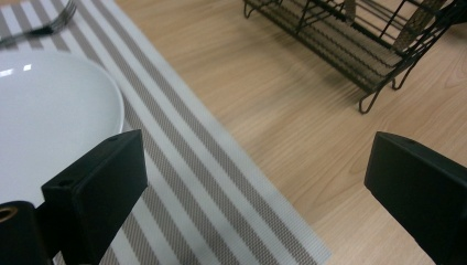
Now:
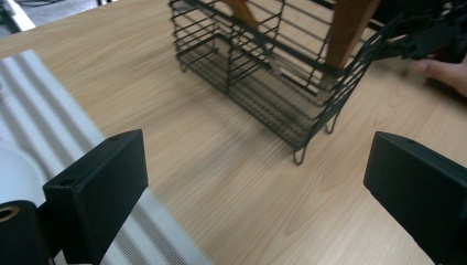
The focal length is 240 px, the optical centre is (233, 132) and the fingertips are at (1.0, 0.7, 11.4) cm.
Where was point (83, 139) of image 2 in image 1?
[150, 66]
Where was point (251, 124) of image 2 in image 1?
[315, 71]
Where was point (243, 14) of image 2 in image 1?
out of view
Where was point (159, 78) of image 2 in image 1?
[221, 21]
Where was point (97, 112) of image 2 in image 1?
[162, 44]
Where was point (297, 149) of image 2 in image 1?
[368, 95]
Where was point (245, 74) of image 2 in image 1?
[320, 21]
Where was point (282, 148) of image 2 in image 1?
[346, 97]
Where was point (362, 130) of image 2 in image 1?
[431, 92]
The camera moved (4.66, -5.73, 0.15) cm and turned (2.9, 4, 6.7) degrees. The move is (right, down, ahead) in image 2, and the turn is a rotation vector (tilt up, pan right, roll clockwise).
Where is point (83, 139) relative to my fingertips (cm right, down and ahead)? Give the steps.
Same point in image 1: (150, 66)
Lens distortion: small
Without the rotation = (150, 66) rotated by (-2.9, -4, -6.7) degrees = (125, 88)
Shift in y = 88 - 139 = -51 px
Pixels from centre = 88 - 132 = -44 px
Depth = (focal length * move down - pixels from centre * move ahead) / shift = (240 * (-5.73) - (-44) * 0.15) / (-51) = (-1375.2 - (-6.6)) / (-51) = -1368.6 / (-51) = 26.8 cm
Right of the camera ≈ -16.9 cm
Down from the camera ≈ 0.8 cm
From the fingertips = (right, down, depth) - fingertips = (-16.9, 0.8, 26.8) - (1.0, 0.7, 11.4) = (-17.9, 0.1, 15.4) cm
Between the fingers? no
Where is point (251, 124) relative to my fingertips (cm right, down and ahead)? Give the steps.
Same point in image 1: (315, 71)
Lens distortion: small
Without the rotation = (315, 71) rotated by (-2.9, -4, -6.7) degrees = (289, 77)
Shift in y = 77 - 124 = -47 px
Pixels from centre = 77 - 132 = -55 px
Depth = (focal length * move down - pixels from centre * move ahead) / shift = (240 * (-5.73) - (-55) * 0.15) / (-47) = (-1375.2 - (-8.25)) / (-47) = -1366.95 / (-47) = 29.1 cm
Right of the camera = (x - centre x) * depth / focal length = (251 - 233) * 29.1 / 240 = 2.2 cm
Down from the camera = (y - centre y) * depth / focal length = (124 - 132) * 29.1 / 240 = -1.0 cm
From the fingertips = (right, down, depth) - fingertips = (2.2, -1.0, 29.1) - (1.0, 0.7, 11.4) = (1.2, -1.7, 17.7) cm
Between the fingers? no
